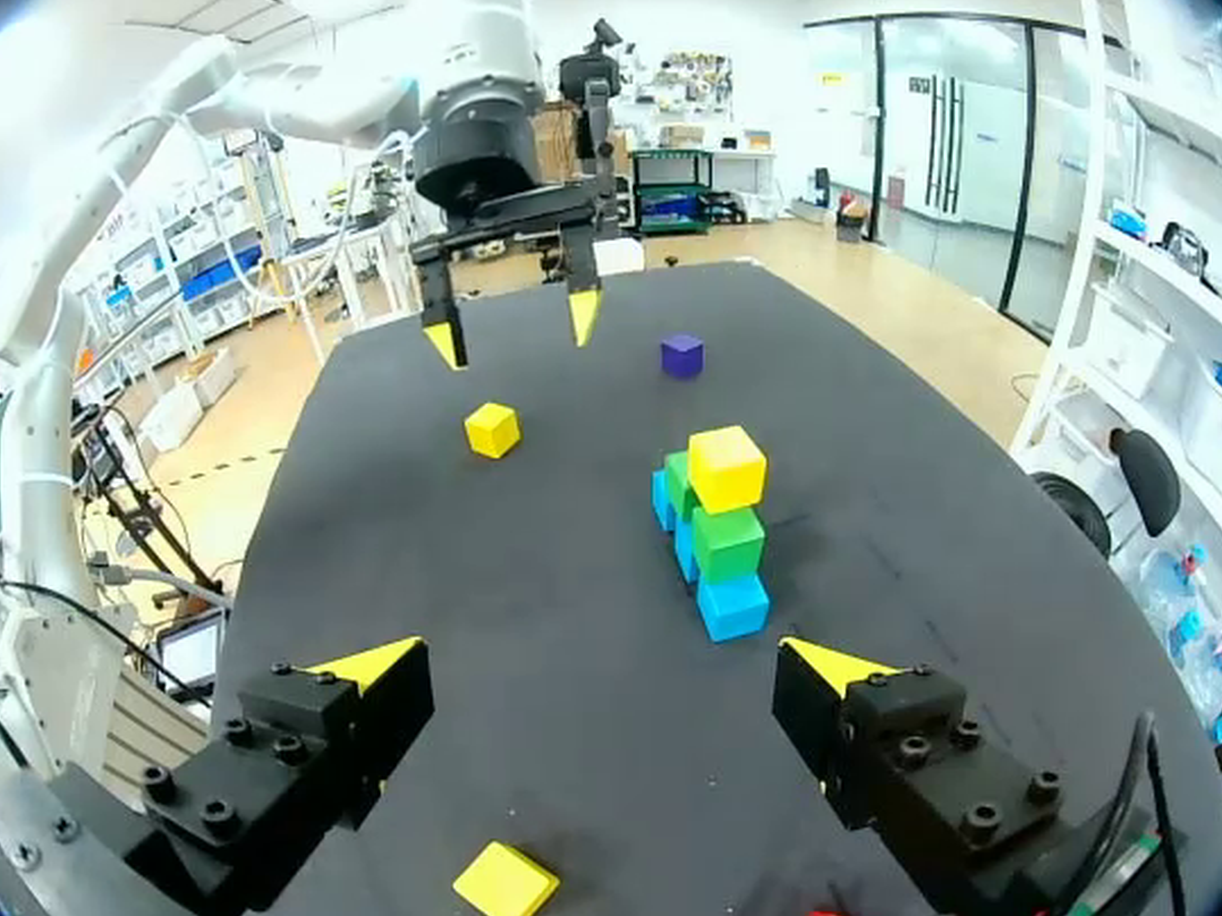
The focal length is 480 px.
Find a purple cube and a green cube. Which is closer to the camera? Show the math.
Purple cube: at (683, 352), depth ≈ 43.8 cm
Green cube: at (728, 540), depth ≈ 22.8 cm
Comparison: 22.8 < 43.8
Answer: green cube
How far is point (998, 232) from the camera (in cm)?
241.9
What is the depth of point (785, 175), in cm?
400.3
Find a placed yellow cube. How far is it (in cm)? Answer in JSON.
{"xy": [493, 427], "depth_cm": 36.6}
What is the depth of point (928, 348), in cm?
208.6
